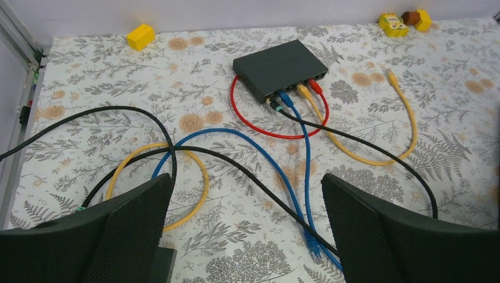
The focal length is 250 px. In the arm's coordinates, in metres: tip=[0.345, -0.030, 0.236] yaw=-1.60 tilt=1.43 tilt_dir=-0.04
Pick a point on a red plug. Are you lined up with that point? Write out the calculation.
Red plug: at (313, 84)
Going straight down, the gripper lands at: (233, 246)
Gap right in the picture ≈ 0.139 m
Gap up in the picture ≈ 0.287 m
Picture right, in the arm's axes = (cos(yaw), sin(yaw)) = (cos(-1.60), sin(-1.60)) = (-0.029, -1.000)
Picture up, in the arm's axes = (-sin(yaw), cos(yaw)) = (1.000, -0.029)
Move = gap right × picture right + gap up × picture up = 0.139 × (-0.029, -1.000) + 0.287 × (1.000, -0.029) = (0.283, -0.147) m
Goal = tip + move = (0.345, -0.030) + (0.283, -0.147) = (0.628, -0.177) m
Distance to move = √(0.283² + (-0.147)²) = 0.319 m
Lined up (within 0.02 m)? 0.319 ≥ 0.02, so no
